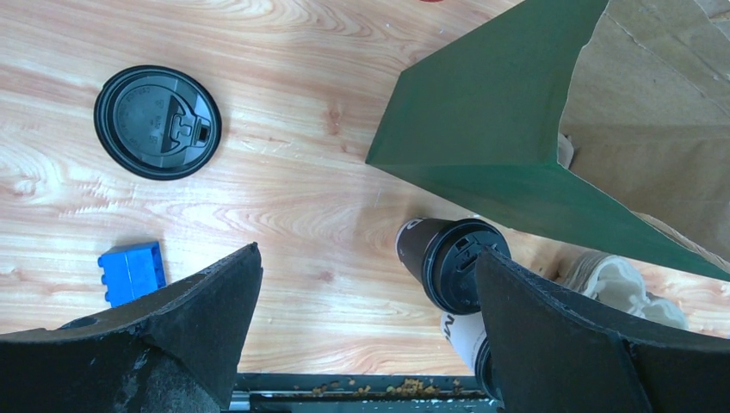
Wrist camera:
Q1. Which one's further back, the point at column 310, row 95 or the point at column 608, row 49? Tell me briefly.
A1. Farther: the point at column 310, row 95

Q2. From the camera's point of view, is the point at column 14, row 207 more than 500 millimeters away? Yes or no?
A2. no

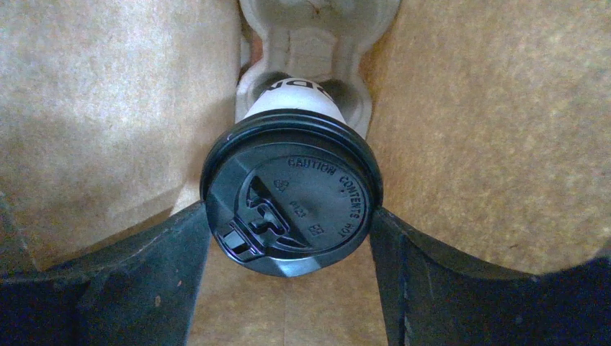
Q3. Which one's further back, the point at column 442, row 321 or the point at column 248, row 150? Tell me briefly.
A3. Farther: the point at column 248, row 150

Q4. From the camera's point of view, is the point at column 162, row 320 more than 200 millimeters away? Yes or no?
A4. no

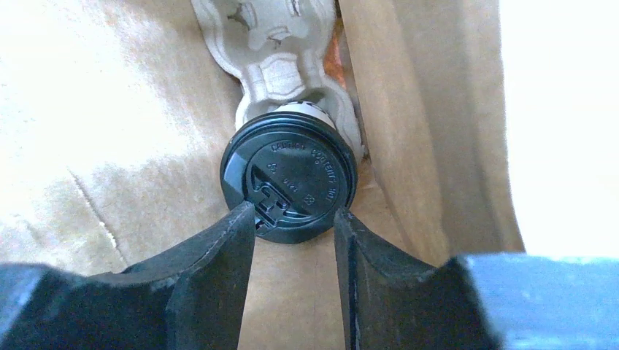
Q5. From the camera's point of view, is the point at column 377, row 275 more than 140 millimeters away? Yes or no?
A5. no

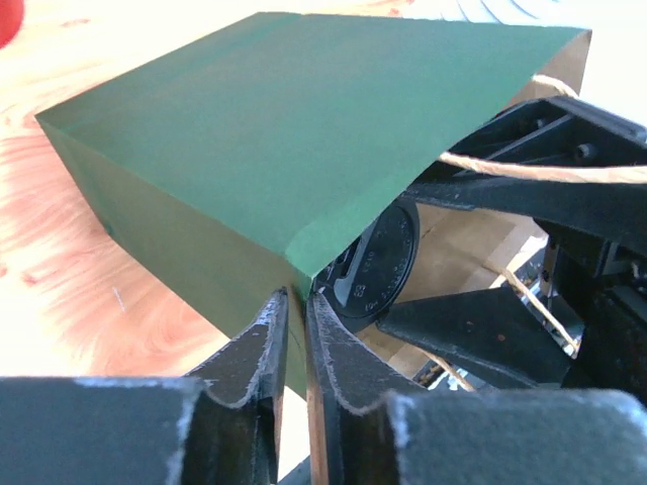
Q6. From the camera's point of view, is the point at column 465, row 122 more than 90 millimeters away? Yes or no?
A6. yes

